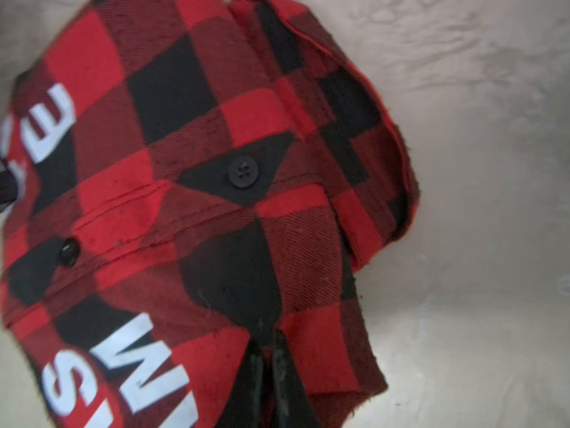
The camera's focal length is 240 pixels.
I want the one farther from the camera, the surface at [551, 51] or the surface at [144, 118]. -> The surface at [551, 51].
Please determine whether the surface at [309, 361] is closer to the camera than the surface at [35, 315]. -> Yep.
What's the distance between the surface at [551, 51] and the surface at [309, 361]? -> About 199 mm.
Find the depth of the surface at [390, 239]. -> About 143 mm.
